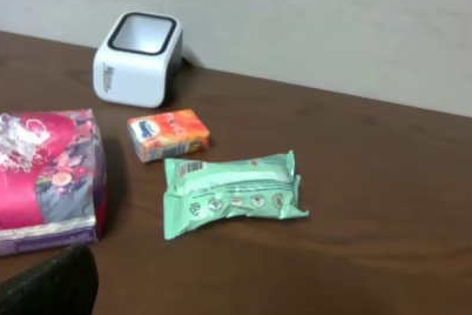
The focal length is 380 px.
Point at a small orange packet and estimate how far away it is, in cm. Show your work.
Location: (170, 134)
Opposite edges: (133, 141), (205, 127)
Size in the image = √((205 - 133)² + (141 - 127)²) = 73 px
Real size ≈ 7.4 cm
Distance = focal length × real size / size in the image = 380 × 7.4 / 73 = 38.5 cm
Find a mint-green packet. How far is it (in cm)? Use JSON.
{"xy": [222, 190], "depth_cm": 32.1}
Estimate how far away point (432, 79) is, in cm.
59.0
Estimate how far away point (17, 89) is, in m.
0.468
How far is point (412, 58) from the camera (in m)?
0.577
